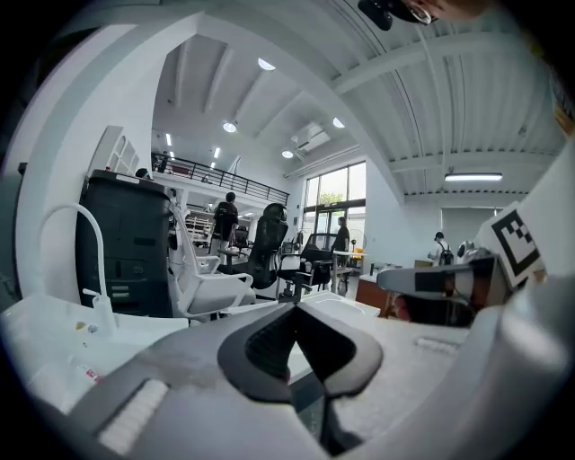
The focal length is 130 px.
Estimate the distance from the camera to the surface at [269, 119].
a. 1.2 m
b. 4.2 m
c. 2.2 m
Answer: b
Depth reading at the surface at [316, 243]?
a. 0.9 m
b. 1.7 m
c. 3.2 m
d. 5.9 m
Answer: b
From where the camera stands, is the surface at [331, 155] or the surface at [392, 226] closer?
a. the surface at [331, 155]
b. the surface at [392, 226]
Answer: b
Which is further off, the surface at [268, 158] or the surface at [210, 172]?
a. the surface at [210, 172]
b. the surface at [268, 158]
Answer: b
